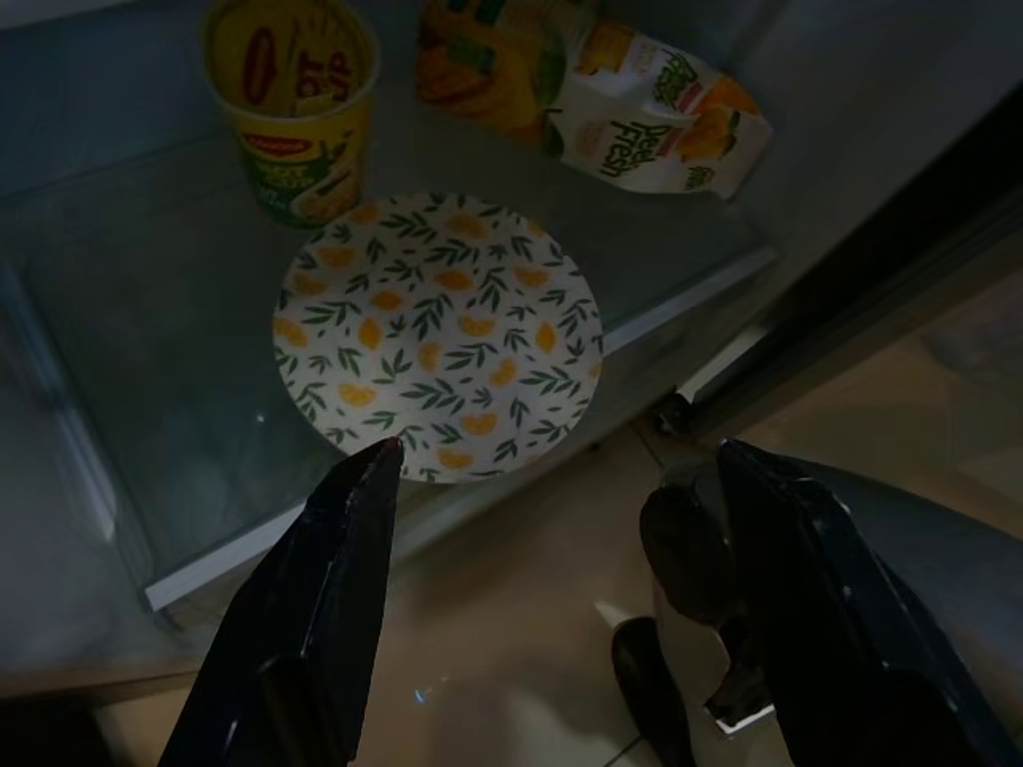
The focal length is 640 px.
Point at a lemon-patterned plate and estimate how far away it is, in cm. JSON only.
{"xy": [438, 326], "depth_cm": 27.2}
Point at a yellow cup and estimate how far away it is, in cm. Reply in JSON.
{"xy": [293, 64], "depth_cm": 23.3}
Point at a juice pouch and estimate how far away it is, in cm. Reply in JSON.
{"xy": [630, 111], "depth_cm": 28.3}
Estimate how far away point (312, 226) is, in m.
0.275
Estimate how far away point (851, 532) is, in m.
0.076
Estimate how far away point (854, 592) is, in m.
0.069
